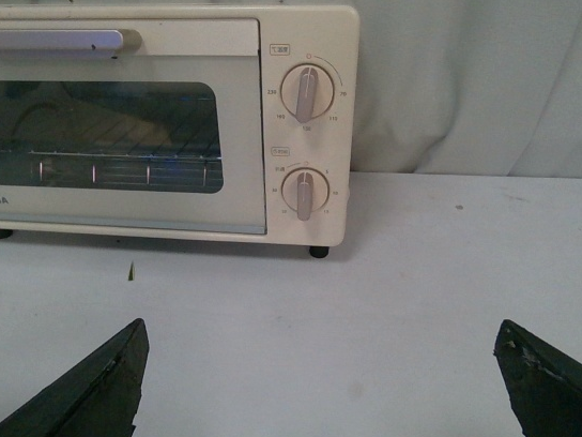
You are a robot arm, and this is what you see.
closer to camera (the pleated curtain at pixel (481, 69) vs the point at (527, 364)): The point at (527, 364)
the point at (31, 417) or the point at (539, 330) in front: The point at (31, 417)
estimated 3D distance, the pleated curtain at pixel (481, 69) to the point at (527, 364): 459 mm
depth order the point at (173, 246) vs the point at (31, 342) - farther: The point at (173, 246)
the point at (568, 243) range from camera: 420 mm
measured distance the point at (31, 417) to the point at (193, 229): 297 mm
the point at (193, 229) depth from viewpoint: 359 mm
